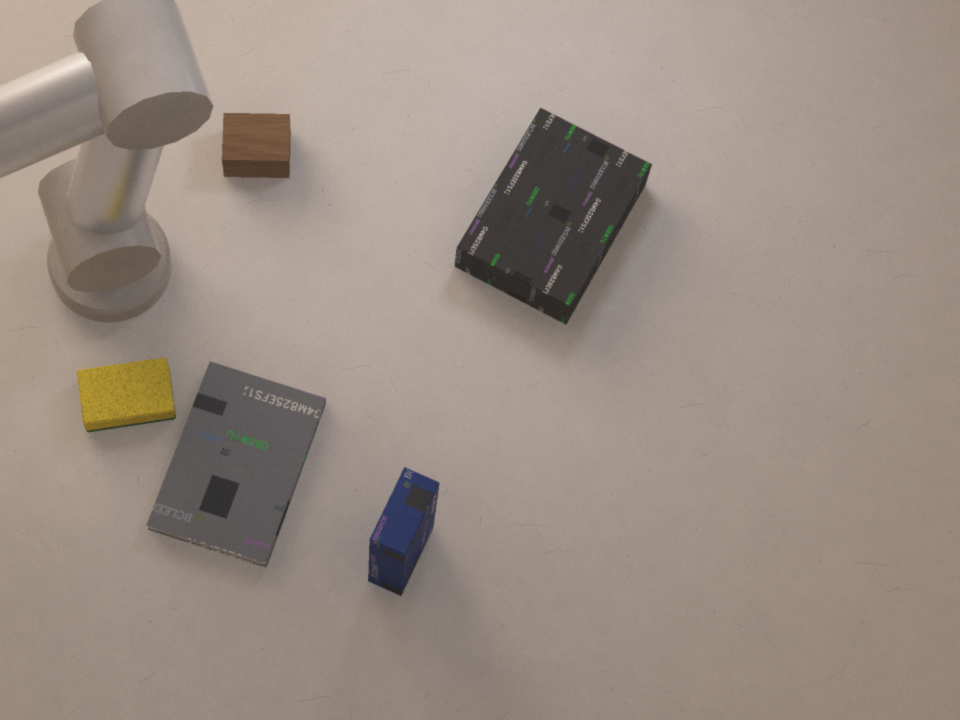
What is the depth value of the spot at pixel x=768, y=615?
Approximately 2.4 m
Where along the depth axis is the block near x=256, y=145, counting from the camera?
Approximately 2.5 m
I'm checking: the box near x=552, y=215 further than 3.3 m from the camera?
No
